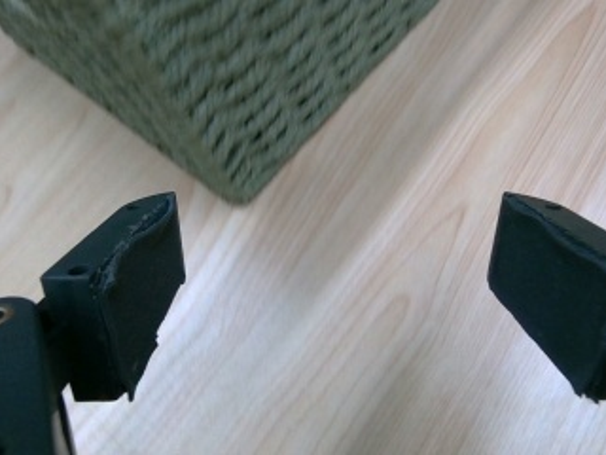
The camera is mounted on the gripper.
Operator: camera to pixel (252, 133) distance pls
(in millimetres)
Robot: Approximately 183 millimetres.
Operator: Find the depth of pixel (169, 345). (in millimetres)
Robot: Roughly 182 millimetres from the viewpoint.
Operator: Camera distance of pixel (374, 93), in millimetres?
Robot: Maybe 224 millimetres.
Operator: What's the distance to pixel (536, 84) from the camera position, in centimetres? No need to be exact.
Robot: The depth is 21 centimetres.
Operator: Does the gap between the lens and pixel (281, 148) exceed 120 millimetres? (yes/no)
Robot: Yes
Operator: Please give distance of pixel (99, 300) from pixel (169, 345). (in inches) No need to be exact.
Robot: Around 5 inches, point to point.
